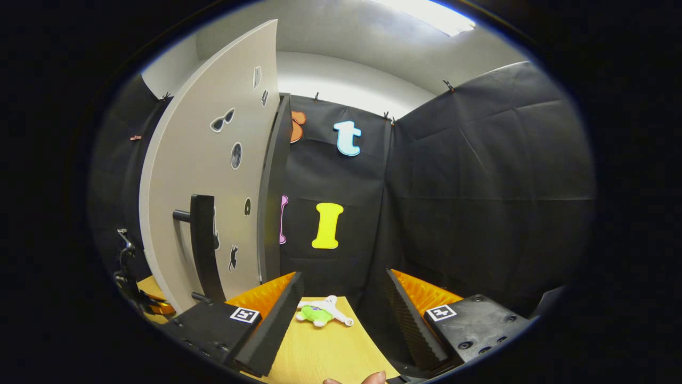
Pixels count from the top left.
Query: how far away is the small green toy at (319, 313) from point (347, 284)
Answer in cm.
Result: 56.1 cm
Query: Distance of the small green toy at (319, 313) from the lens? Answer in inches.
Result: 19.3 in
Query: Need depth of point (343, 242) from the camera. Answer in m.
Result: 0.989 m
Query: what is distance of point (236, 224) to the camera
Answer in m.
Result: 0.228 m
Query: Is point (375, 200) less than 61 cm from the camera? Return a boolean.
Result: false
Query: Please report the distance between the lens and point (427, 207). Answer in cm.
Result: 71.4 cm
